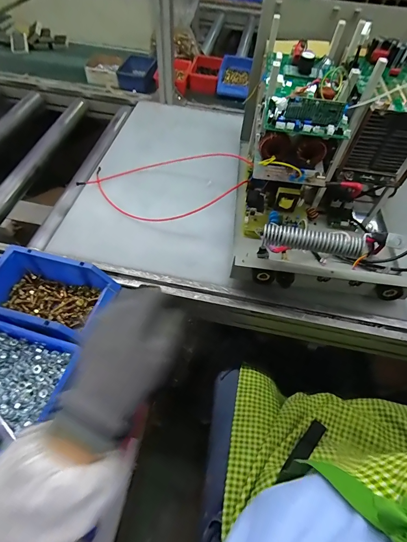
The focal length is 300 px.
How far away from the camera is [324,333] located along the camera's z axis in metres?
0.548

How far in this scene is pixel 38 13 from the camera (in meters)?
1.077

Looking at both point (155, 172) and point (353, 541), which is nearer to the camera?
point (353, 541)

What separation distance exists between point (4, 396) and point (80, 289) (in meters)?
0.183

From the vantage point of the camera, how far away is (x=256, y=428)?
0.532 metres

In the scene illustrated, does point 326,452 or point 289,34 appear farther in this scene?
point 289,34

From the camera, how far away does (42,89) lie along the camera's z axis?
92.0 centimetres

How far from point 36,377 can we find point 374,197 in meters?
0.737

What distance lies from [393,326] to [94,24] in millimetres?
1427

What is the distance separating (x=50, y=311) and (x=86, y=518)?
1.119 feet

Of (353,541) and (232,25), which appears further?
(232,25)

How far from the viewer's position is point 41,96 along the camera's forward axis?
0.918 meters

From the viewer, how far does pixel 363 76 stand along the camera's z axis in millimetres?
499

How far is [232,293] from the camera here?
0.548m

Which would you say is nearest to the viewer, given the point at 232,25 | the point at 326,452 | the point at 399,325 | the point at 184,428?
the point at 326,452

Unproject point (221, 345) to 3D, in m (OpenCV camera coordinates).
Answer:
(0.062, 0.256, 1.012)

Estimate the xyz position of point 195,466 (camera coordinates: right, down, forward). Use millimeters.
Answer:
(-27, 655, 991)

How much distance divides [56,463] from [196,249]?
0.434 metres

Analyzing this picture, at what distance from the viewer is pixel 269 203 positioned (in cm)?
64.5

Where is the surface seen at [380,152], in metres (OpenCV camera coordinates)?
(0.321, -0.214, 0.537)

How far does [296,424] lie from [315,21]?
752 mm

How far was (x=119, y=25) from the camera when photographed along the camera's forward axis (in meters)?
1.154

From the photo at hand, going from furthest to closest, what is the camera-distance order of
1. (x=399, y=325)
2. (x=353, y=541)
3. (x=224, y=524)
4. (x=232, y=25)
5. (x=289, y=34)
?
(x=232, y=25) → (x=289, y=34) → (x=399, y=325) → (x=224, y=524) → (x=353, y=541)
